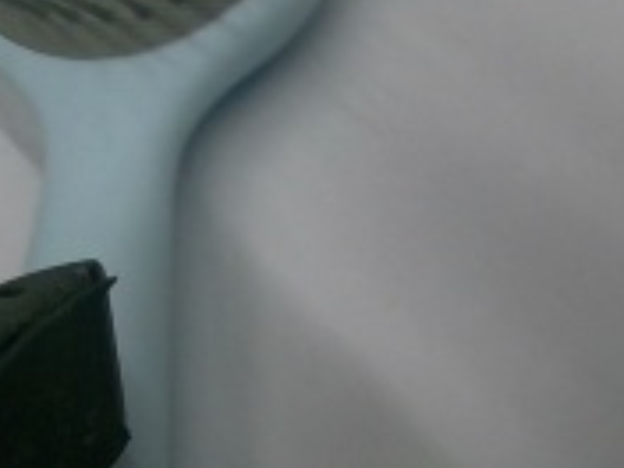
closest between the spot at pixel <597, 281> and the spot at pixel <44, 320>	the spot at pixel <44, 320>
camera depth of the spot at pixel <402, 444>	0.117m
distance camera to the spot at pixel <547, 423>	0.112m
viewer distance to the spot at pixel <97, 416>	0.087m
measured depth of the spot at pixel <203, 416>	0.126m
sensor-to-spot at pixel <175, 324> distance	0.132m
